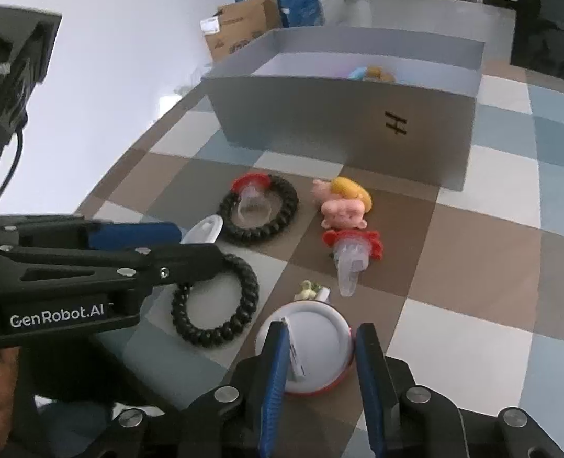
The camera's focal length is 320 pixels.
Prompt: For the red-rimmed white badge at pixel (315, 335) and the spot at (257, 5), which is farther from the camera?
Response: The spot at (257, 5)

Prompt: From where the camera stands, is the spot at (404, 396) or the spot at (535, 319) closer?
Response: The spot at (404, 396)

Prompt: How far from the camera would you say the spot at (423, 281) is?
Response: 14.0 centimetres

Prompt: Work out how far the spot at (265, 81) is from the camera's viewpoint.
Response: 18.2 centimetres

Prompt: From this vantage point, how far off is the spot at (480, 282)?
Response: 13.0 centimetres

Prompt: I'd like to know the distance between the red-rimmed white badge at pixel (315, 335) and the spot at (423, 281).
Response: 5.8 centimetres

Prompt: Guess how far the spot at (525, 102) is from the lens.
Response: 20.3 centimetres

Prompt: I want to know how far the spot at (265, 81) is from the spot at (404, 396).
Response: 17.8 centimetres

